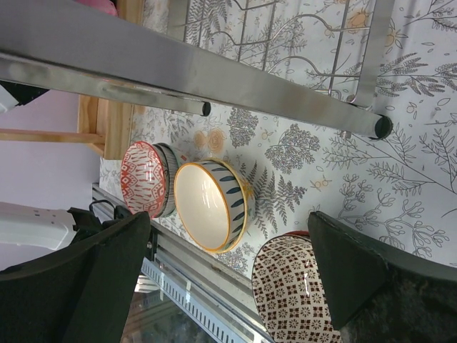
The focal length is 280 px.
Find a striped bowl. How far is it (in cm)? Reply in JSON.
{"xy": [208, 194], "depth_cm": 38.3}
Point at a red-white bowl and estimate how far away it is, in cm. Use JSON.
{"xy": [143, 184], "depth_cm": 47.3}
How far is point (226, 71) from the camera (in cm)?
12.3
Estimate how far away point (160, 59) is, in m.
0.102
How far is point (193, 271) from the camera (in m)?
0.487
